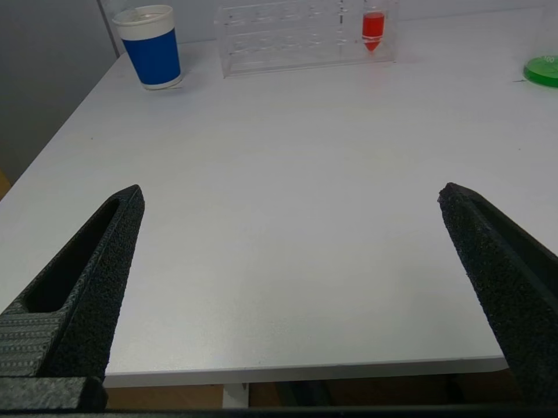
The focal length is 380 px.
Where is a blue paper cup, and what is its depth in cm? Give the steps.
Pixel: (144, 24)
Opposite edges: (127, 51), (176, 44)
Span in the image = √((176 - 127)² + (51 - 44)²) = 49 px
True span ≈ 6.3 cm
Depth = focal length · true span / span in the image = 380 · 6.3 / 49 = 48.9 cm
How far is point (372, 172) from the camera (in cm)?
33.0
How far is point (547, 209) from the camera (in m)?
0.275
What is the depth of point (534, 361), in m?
0.077
